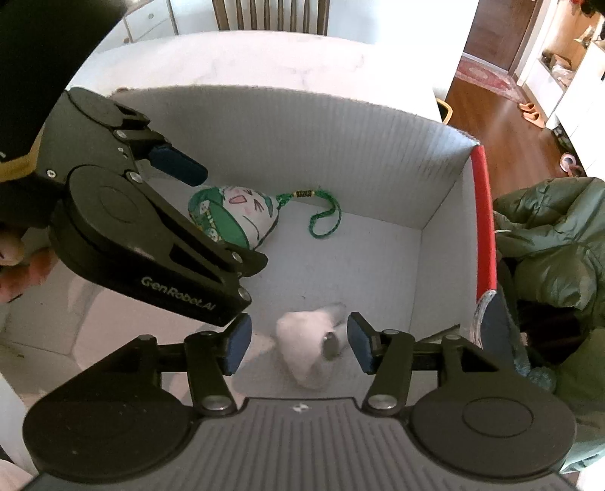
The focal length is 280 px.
Which object lies further away from the lens, the red strip seen at 485,223 or the fluffy white pompom seen at 310,348?
[1] the red strip
[2] the fluffy white pompom
Answer: 2
Could you estimate how far point 452,383 is from the camera?
[1] 6 cm
[2] 58 cm
[3] 12 cm
[4] 27 cm
Answer: 1
Let me know the depth of point 266,301.
[1] 14 cm
[2] 9 cm
[3] 20 cm
Answer: 3
